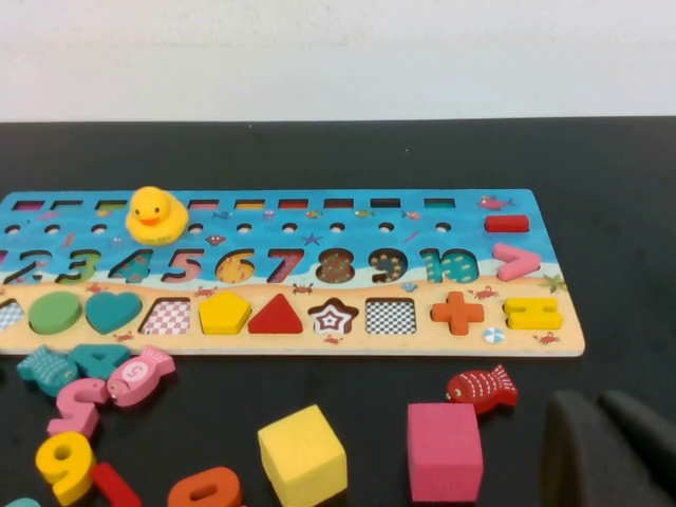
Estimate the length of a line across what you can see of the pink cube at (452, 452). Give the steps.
True span ≈ 3.4 cm
Opposite edges: (408, 452), (481, 452)
Span in pixels = 481 − 408 = 73 px
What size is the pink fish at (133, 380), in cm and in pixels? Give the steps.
True span ≈ 4.0 cm
Opposite edges: (113, 400), (163, 352)
Span in pixels = √((163 − 113)² + (400 − 352)²) = 69 px
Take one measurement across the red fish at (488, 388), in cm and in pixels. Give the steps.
True span ≈ 3.9 cm
Opposite edges: (448, 399), (512, 383)
Span in pixels = √((512 − 448)² + (399 − 383)²) = 66 px
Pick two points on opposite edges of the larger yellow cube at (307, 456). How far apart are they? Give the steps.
True span ≈ 4.2 cm
Opposite edges: (268, 477), (339, 441)
Span in pixels = √((339 − 268)² + (477 − 441)²) = 80 px
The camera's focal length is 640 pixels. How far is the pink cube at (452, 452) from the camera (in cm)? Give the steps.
Distance from the camera = focal length × true span ÷ span in pixels = 640 × 3.4 ÷ 73 = 29.8 cm
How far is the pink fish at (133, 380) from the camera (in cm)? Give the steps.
Distance from the camera = focal length × true span ÷ span in pixels = 640 × 4.0 ÷ 69 = 37.1 cm
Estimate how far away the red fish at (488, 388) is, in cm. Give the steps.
Distance from the camera = focal length × true span ÷ span in pixels = 640 × 3.9 ÷ 66 = 37.8 cm
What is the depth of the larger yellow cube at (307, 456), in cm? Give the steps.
Distance from the camera = focal length × true span ÷ span in pixels = 640 × 4.2 ÷ 80 = 33.6 cm
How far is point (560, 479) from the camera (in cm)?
10.4
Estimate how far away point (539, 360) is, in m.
0.399
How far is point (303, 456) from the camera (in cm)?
31.0
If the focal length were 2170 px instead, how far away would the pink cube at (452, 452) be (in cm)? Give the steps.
Distance from the camera = focal length × true span ÷ span in pixels = 2170 × 3.4 ÷ 73 = 101.1 cm
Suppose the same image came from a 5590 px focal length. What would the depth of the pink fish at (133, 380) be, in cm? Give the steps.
Distance from the camera = focal length × true span ÷ span in pixels = 5590 × 4.0 ÷ 69 = 324.1 cm
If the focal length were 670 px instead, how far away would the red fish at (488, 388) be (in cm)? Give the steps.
Distance from the camera = focal length × true span ÷ span in pixels = 670 × 3.9 ÷ 66 = 39.6 cm
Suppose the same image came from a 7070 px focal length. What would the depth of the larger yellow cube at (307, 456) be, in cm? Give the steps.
Distance from the camera = focal length × true span ÷ span in pixels = 7070 × 4.2 ÷ 80 = 371.2 cm
